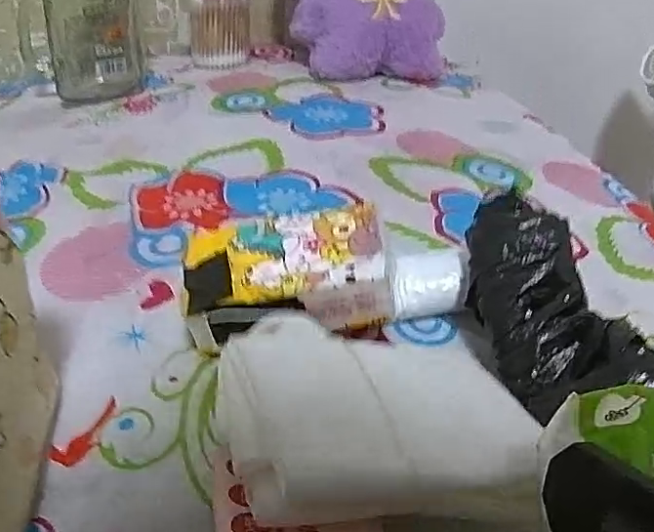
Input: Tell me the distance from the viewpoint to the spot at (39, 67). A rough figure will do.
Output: The camera sees the spot at (39, 67) at a depth of 0.55 metres.
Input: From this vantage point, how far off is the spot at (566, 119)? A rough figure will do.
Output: By my estimate, the spot at (566, 119) is 0.75 metres from the camera.
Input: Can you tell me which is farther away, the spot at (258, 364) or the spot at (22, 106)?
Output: Looking at the spot at (258, 364) and the spot at (22, 106), the one further back is the spot at (22, 106).
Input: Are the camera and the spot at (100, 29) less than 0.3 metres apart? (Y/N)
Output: N
